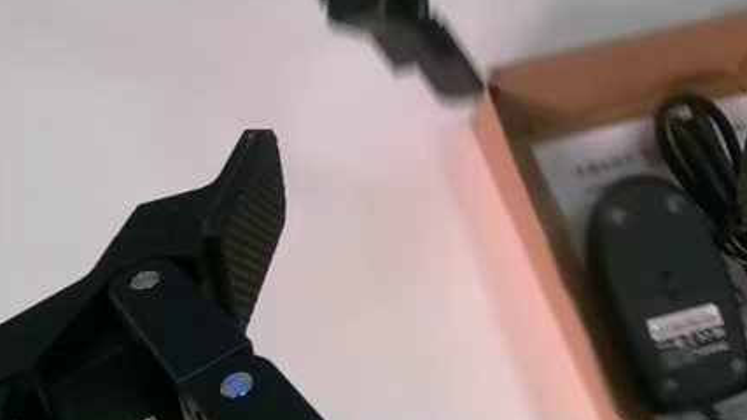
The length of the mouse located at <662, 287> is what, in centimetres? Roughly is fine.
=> Around 12cm
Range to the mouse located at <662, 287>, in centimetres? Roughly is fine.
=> Around 37cm
